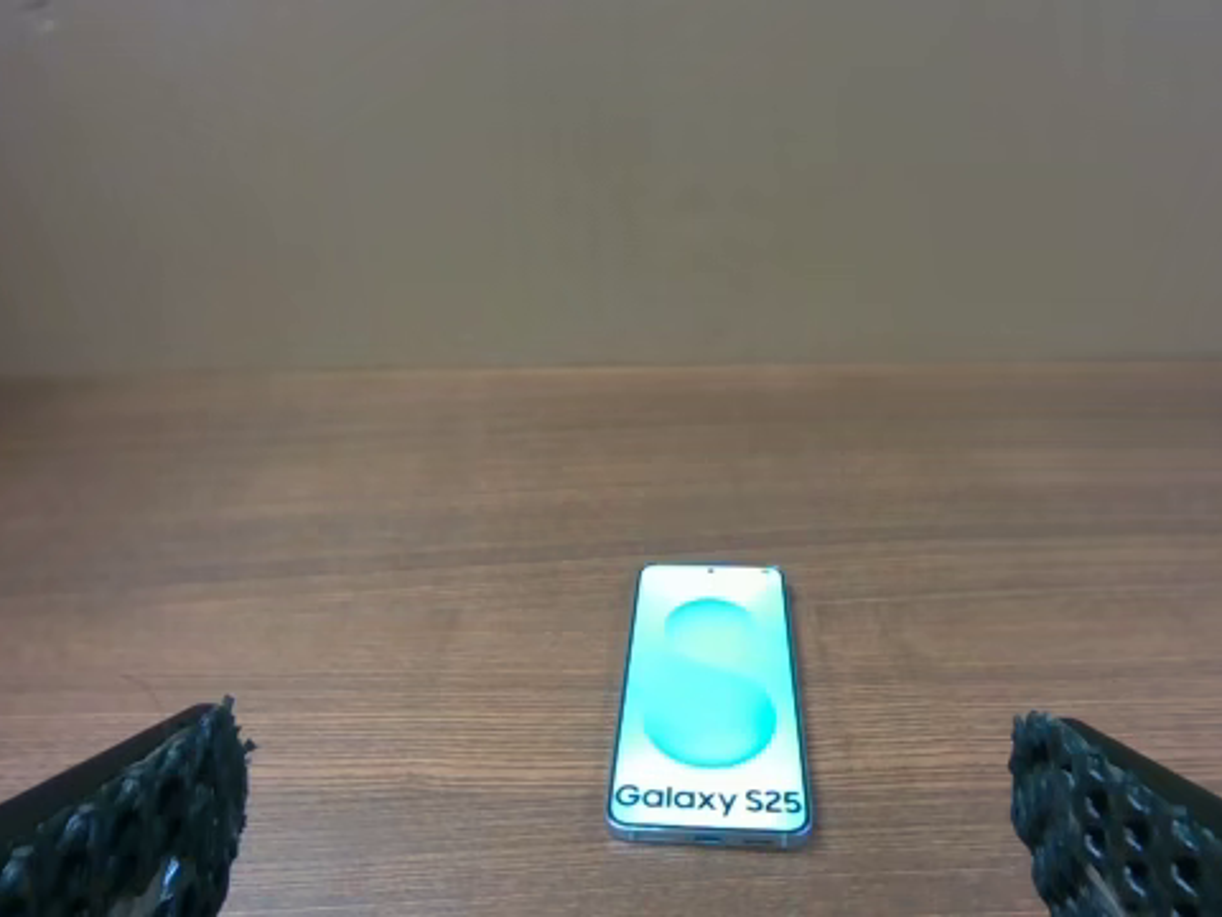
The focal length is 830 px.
How much jaw opening does the phone require? A rough figure will do.

3 in.

distance camera the phone
A rough figure will do.

12 in.

